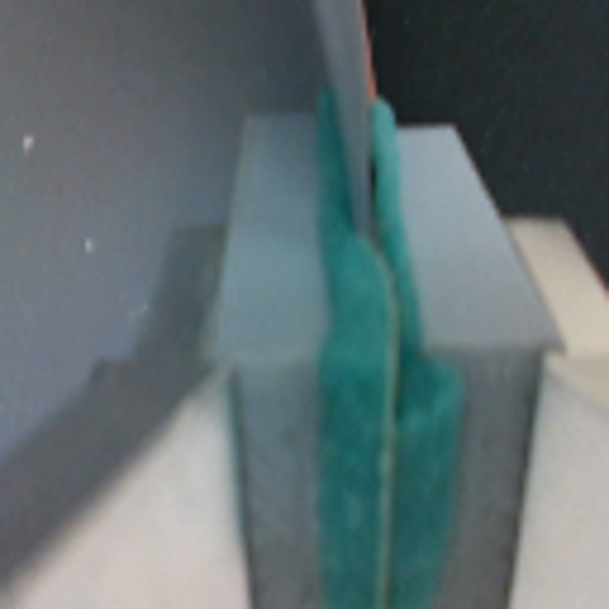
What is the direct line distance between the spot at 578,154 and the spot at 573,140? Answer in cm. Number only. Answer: 0.4
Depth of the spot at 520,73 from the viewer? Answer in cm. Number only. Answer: 15.9
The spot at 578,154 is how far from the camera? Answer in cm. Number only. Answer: 16.7
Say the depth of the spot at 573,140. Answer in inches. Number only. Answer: 6.5
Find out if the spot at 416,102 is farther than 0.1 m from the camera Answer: Yes
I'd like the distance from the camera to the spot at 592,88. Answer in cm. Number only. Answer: 16.1
